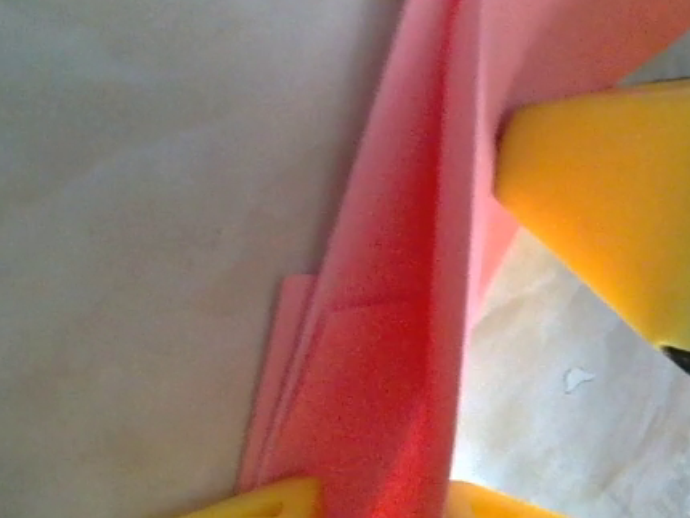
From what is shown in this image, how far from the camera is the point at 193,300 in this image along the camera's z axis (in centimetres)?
7.2

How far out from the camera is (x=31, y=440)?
6.5 cm

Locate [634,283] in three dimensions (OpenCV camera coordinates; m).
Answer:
(0.037, 0.003, 0.080)

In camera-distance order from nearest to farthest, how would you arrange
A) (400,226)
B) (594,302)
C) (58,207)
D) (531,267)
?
(58,207), (400,226), (531,267), (594,302)

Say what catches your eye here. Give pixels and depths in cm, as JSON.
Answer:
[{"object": "paper", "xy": [385, 372], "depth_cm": 9.4}]

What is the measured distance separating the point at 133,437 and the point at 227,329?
0.63 inches

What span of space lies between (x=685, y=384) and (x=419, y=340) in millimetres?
164

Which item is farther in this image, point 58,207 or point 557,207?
point 557,207

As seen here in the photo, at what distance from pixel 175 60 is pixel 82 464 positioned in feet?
0.14

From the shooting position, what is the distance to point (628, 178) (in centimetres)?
8.0

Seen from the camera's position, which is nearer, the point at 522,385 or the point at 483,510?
the point at 483,510

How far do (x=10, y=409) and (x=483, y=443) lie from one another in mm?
94

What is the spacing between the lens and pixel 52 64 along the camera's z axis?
55mm

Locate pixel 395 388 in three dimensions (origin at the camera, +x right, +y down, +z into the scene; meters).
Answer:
(0.008, 0.020, 0.097)

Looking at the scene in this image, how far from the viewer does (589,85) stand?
0.11 meters

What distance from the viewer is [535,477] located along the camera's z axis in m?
0.15

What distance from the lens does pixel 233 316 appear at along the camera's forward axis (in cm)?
7.6

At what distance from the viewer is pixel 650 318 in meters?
0.08
